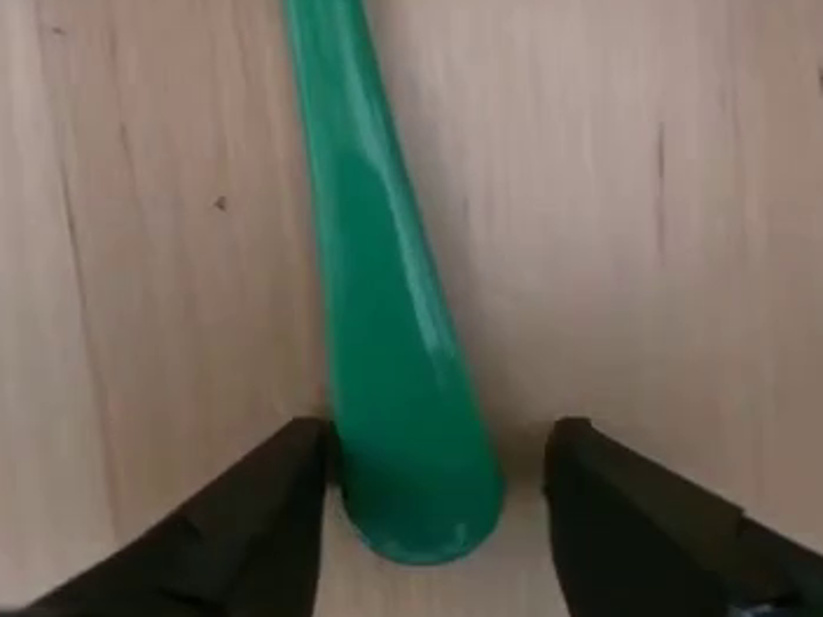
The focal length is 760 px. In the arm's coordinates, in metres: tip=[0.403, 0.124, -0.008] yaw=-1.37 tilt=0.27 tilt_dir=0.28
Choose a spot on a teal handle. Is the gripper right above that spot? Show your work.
Teal handle: at (422, 477)
Going straight down, the gripper lands at: (437, 442)
Offset right in the image ≈ -0.002 m
Offset up in the image ≈ -0.002 m
Image right, in the arm's axes = (cos(yaw), sin(yaw)) = (cos(-1.37), sin(-1.37)) = (0.199, -0.980)
Image up, in the arm's axes = (-sin(yaw), cos(yaw)) = (0.980, 0.199)
Move = offset right × image right + offset up × image up = -0.002 × (0.199, -0.980) + (-0.002) × (0.980, 0.199) = (-0.002, 0.002) m
New position = tip + move = (0.403, 0.124) + (-0.002, 0.002) = (0.401, 0.126) m
Length of the move = √((-0.002)² + 0.002²) = 0.003 m
Lined up (within 0.02 m)? 0.003 < 0.02, so yes
